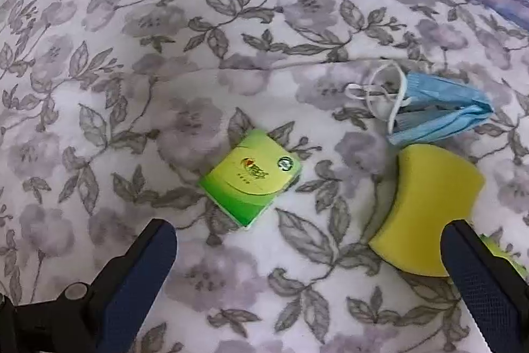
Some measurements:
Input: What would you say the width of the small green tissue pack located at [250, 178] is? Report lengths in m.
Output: ~0.063 m
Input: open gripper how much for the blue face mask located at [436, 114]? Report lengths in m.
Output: ~0.062 m
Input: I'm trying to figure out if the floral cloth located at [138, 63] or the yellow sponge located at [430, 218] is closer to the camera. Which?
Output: the yellow sponge
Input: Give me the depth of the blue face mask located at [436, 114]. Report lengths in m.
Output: ~0.249 m
